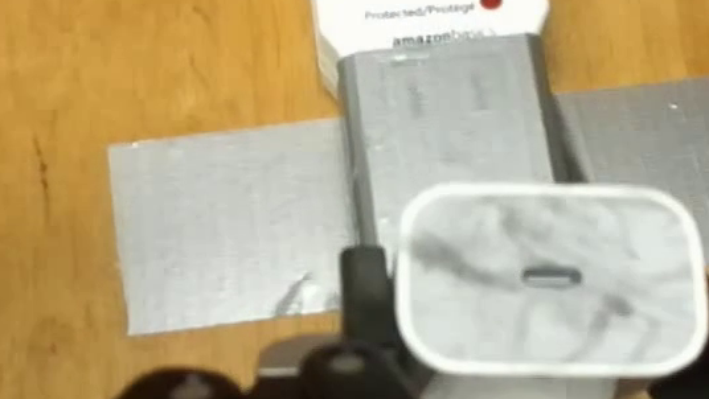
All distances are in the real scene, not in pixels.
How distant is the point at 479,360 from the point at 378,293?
0.061 feet

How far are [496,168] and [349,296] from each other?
0.199 feet

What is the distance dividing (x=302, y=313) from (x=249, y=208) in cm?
2.9

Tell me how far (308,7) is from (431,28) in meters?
0.047

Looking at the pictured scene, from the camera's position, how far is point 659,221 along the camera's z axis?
0.475 feet

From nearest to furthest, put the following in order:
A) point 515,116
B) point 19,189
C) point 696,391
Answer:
point 696,391, point 515,116, point 19,189

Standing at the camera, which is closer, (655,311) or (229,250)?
(655,311)

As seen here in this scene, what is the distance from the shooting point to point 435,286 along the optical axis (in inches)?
5.61

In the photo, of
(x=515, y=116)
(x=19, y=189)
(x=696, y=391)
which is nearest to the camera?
(x=696, y=391)

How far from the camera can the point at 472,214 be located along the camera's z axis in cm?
14.6

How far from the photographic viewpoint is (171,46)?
243 millimetres

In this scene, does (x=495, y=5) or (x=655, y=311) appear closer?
(x=655, y=311)

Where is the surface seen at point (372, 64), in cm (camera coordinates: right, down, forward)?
(0.4, -2.9, 20.8)

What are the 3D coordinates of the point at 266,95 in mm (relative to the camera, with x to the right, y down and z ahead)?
(-21, -25, 238)

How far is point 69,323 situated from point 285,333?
0.048 metres

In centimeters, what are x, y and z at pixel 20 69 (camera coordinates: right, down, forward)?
(-8.1, -3.2, 24.2)

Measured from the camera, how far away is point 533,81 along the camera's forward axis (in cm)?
20.6

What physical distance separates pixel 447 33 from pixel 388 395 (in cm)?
11.4

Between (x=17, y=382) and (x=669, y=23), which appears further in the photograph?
(x=669, y=23)

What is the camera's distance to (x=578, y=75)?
239 mm

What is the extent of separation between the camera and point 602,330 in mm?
140

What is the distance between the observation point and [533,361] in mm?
139

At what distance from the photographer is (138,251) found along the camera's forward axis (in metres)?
0.222
